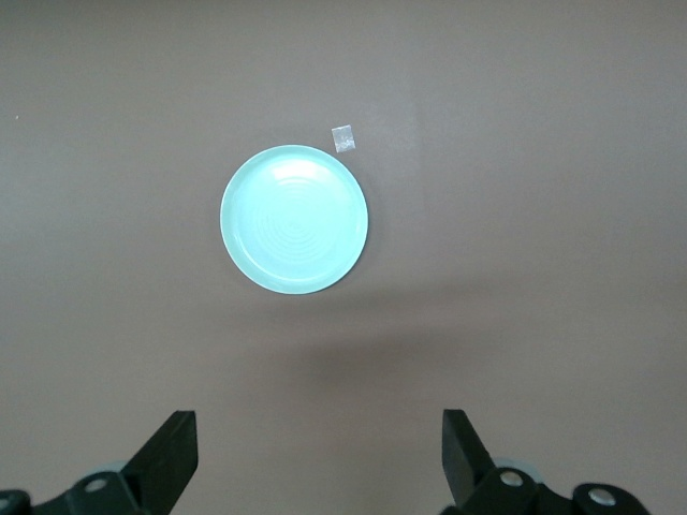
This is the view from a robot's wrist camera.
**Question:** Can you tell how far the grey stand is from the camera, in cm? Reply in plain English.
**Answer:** There isn't a grey stand in this view.

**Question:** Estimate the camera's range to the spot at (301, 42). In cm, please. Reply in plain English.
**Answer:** Maybe 49.8 cm.

